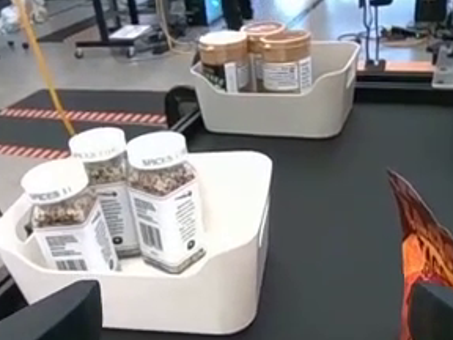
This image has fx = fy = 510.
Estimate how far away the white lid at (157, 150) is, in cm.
38.7
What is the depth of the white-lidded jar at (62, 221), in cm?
36.6
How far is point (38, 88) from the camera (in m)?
3.759
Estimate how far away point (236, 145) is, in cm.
62.8
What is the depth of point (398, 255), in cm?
41.6
